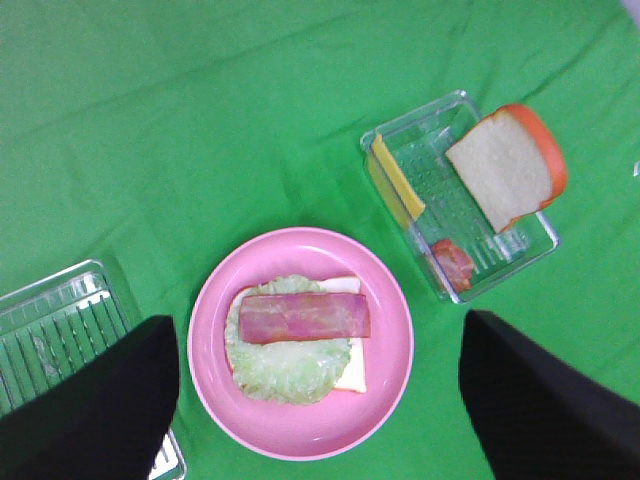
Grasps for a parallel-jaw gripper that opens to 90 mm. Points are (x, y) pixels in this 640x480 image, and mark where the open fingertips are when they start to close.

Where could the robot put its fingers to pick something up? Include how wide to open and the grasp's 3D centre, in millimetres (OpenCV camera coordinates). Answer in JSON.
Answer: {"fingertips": [[390, 216], [423, 199]], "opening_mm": 40, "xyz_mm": [88, -10, 489]}

